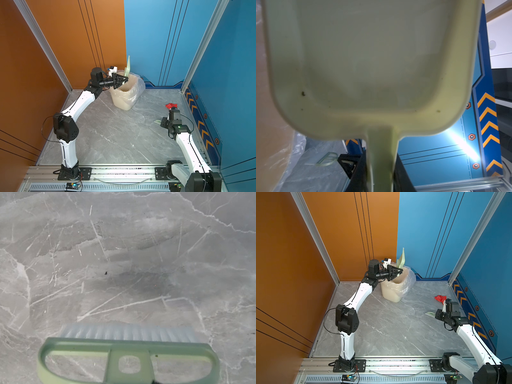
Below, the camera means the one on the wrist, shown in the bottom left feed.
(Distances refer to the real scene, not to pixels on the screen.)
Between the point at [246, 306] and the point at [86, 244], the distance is 17.2 cm.
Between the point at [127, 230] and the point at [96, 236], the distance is 3.6 cm.
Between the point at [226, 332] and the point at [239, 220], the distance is 10.1 cm.
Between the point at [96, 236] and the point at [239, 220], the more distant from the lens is the point at [96, 236].
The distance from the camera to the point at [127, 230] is 24.8 cm.
